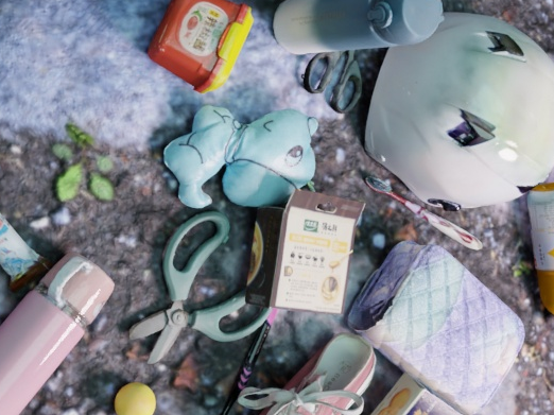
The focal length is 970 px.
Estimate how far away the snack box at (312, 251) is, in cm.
103.0
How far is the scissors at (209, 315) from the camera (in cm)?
100.3
